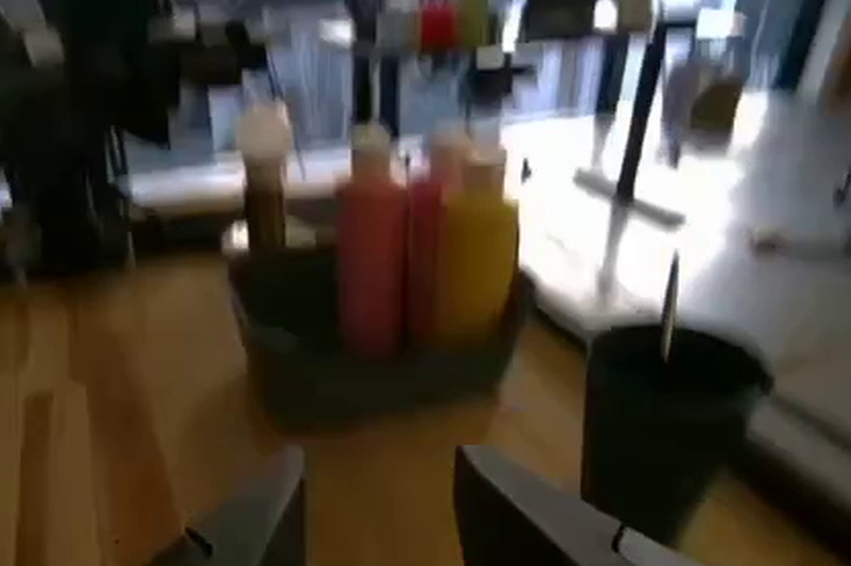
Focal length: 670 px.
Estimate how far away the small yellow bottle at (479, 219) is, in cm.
43.6
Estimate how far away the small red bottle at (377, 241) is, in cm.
48.0
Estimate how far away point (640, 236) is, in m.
2.761
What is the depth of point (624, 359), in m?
0.351
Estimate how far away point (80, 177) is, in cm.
64.3
